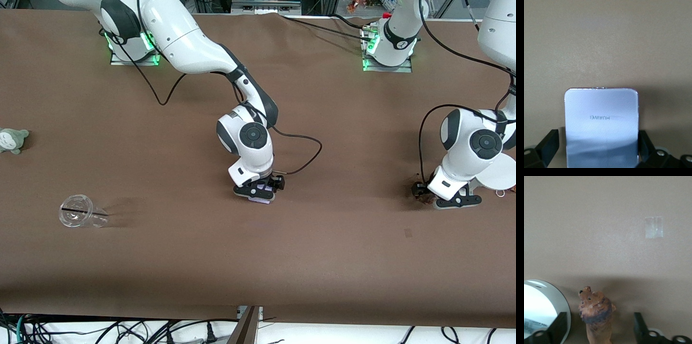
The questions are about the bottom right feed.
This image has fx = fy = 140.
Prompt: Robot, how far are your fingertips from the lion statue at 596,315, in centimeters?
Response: 3.4 cm.

